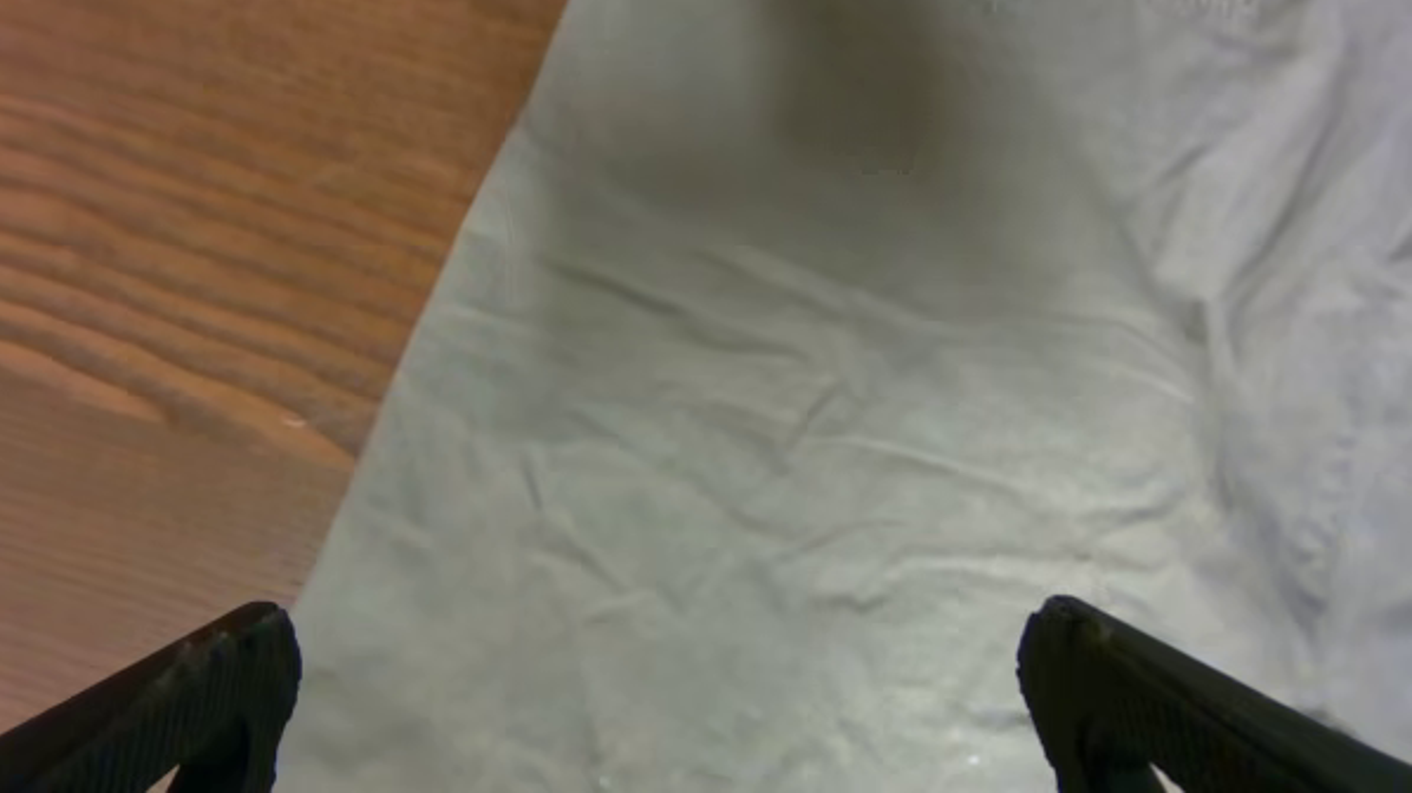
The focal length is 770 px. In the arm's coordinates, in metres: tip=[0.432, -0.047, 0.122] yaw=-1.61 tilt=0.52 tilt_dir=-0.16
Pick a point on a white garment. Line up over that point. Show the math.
White garment: at (926, 263)
Spot straight below the gripper: (627, 510)
Gap right in the picture: about 0.089 m
Gap up in the picture: about 0.076 m
Picture right, in the arm's axes = (cos(yaw), sin(yaw)) = (cos(-1.61), sin(-1.61)) = (-0.039, -0.999)
Picture up, in the arm's axes = (-sin(yaw), cos(yaw)) = (0.999, -0.039)
Move = gap right * picture right + gap up * picture up = 0.089 * (-0.039, -0.999) + 0.076 * (0.999, -0.039) = (0.072, -0.092) m
Target = tip + move = (0.432, -0.047) + (0.072, -0.092) = (0.504, -0.139) m
Distance to move = sqrt(0.072^2 + (-0.092)^2) = 0.117 m
Lined up before the move (within 0.02 m)? 0.117 >= 0.02, so no
